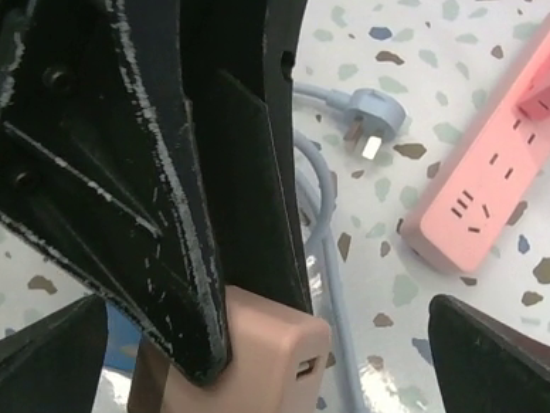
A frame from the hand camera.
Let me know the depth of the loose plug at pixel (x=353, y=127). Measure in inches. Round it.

14 inches

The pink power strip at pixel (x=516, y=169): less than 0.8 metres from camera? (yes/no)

Yes

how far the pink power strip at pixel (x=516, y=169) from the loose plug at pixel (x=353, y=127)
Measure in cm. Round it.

10 centimetres

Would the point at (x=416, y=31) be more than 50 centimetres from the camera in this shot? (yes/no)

No

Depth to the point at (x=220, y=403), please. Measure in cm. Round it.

14 centimetres

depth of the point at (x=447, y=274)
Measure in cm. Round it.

33 centimetres

